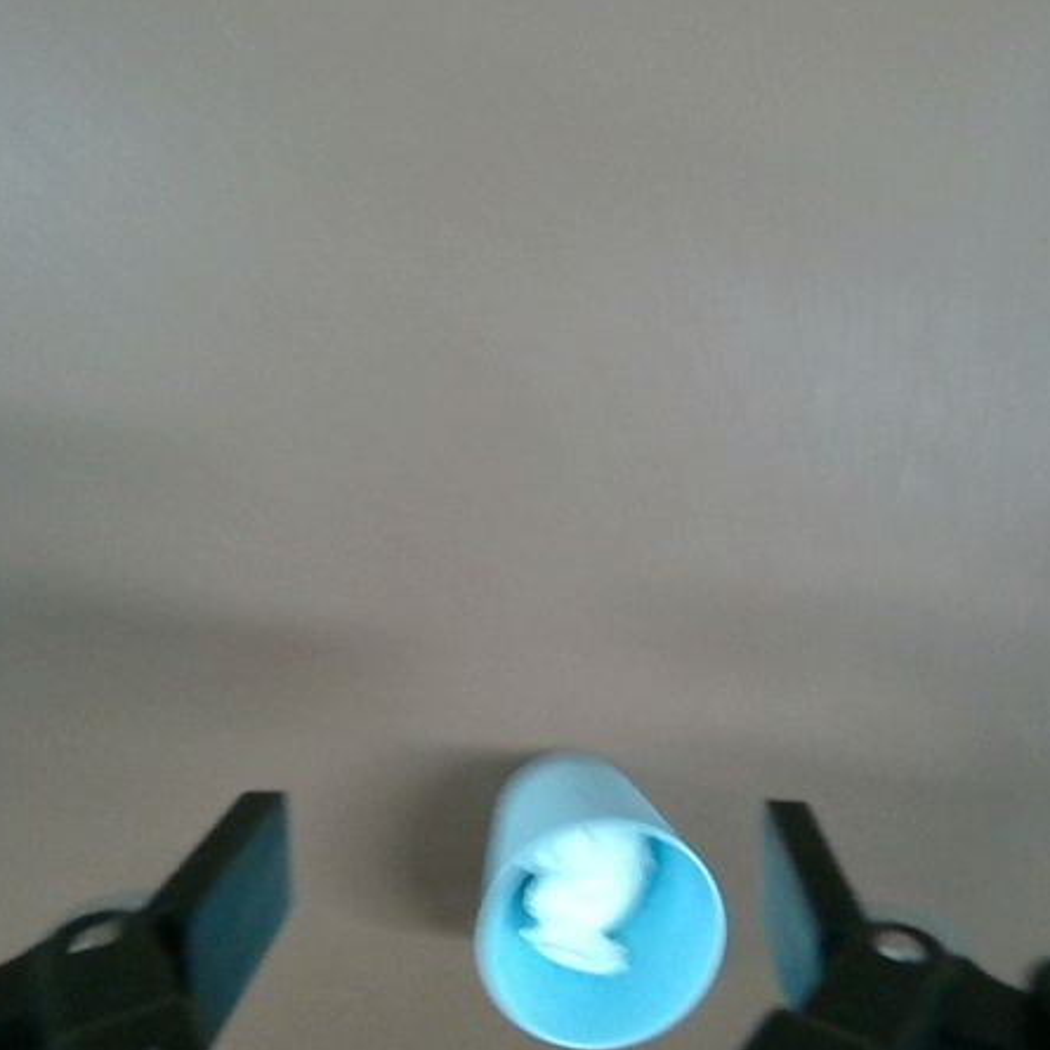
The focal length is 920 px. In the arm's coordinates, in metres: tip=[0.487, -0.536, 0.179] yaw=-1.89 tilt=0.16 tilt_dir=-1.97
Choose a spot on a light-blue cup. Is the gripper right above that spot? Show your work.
Light-blue cup: pixel (673, 937)
Going straight down, the gripper lands at: (480, 632)
Gap right in the image ≈ 0.058 m
Gap up in the image ≈ -0.093 m
Image right, in the arm's axes = (cos(yaw), sin(yaw)) = (cos(-1.89), sin(-1.89)) = (-0.314, -0.949)
Image up, in the arm's axes = (-sin(yaw), cos(yaw)) = (0.949, -0.314)
Move = gap right * image right + gap up * image up = 0.058 * (-0.314, -0.949) + (-0.093) * (0.949, -0.314) = (-0.106, -0.026) m
Goal = tip + move = (0.487, -0.536) + (-0.106, -0.026) = (0.381, -0.562) m
Length of the move = sqrt((-0.106)^2 + (-0.026)^2) = 0.109 m
Lined up (within 0.02 m)? 0.109 >= 0.02, so no
